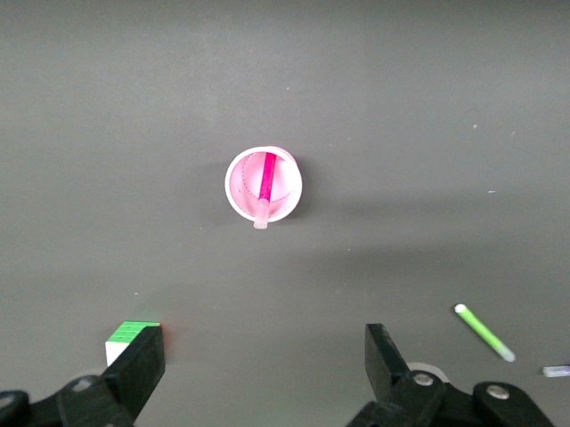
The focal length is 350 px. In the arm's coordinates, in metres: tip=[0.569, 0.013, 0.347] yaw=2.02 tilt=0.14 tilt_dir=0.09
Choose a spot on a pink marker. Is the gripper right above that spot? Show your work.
Pink marker: pixel (262, 213)
Going straight down, the gripper lands at: (292, 207)
Offset right in the image ≈ -0.031 m
Offset up in the image ≈ 0.013 m
Image right, in the arm's axes = (cos(yaw), sin(yaw)) = (cos(2.02), sin(2.02)) = (-0.434, 0.901)
Image up, in the arm's axes = (-sin(yaw), cos(yaw)) = (-0.901, -0.434)
Move = offset right * image right + offset up * image up = -0.031 * (-0.434, 0.901) + 0.013 * (-0.901, -0.434) = (0.002, -0.034) m
New position = tip + move = (0.569, 0.013) + (0.002, -0.034) = (0.571, -0.021) m
Length of the move = sqrt(0.002^2 + (-0.034)^2) = 0.034 m
Lined up (within 0.02 m)? 0.034 >= 0.02, so no
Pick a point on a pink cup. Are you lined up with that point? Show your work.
Pink cup: pixel (246, 181)
Going straight down, the gripper lands at: (292, 207)
Offset right in the image ≈ -0.065 m
Offset up in the image ≈ 0.040 m
Image right, in the arm's axes = (cos(yaw), sin(yaw)) = (cos(2.02), sin(2.02)) = (-0.434, 0.901)
Image up, in the arm's axes = (-sin(yaw), cos(yaw)) = (-0.901, -0.434)
Move = offset right * image right + offset up * image up = -0.065 * (-0.434, 0.901) + 0.040 * (-0.901, -0.434) = (-0.008, -0.076) m
New position = tip + move = (0.569, 0.013) + (-0.008, -0.076) = (0.561, -0.063) m
Length of the move = sqrt((-0.008)^2 + (-0.076)^2) = 0.076 m
Lined up (within 0.02 m)? 0.076 >= 0.02, so no
